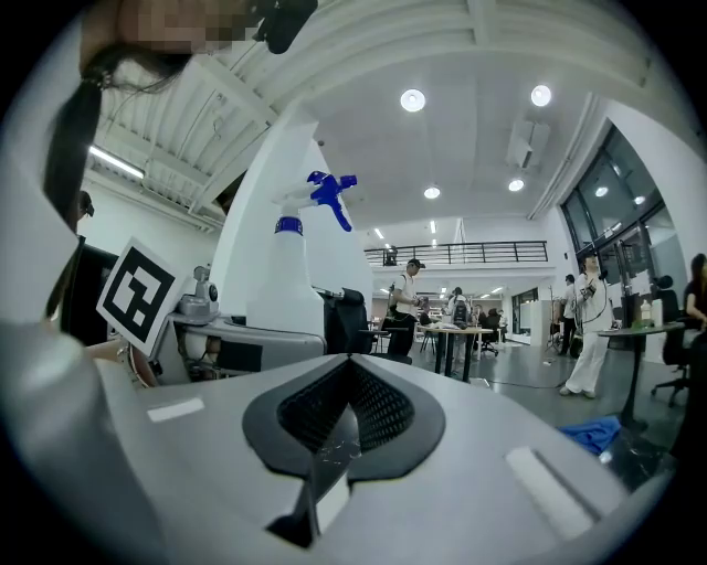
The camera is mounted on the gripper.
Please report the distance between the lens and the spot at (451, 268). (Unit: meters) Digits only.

4.93

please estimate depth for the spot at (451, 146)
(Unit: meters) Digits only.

3.62

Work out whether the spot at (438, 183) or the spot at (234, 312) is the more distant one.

spot at (438, 183)

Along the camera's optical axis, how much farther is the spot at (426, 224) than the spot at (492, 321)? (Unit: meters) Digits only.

3.70

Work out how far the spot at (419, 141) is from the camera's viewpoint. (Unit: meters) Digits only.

3.78

